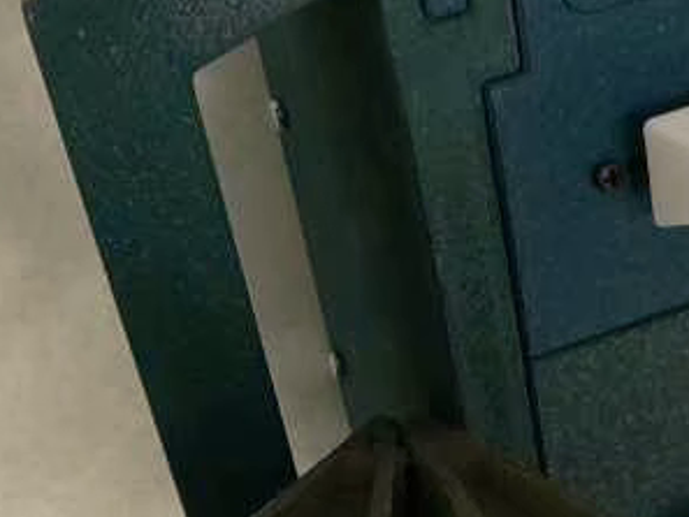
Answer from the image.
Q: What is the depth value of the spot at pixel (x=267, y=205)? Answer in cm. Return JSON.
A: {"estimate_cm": 20.3}
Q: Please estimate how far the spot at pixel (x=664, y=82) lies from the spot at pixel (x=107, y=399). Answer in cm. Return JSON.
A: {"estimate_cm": 13.3}
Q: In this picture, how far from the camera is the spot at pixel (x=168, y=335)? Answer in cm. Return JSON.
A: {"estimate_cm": 11.6}
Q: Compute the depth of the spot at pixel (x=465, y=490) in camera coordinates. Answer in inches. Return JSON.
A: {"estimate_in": 4.2}
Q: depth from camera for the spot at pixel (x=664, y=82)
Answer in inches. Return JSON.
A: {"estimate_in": 4.8}
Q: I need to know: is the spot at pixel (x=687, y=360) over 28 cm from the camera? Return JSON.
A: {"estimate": false}
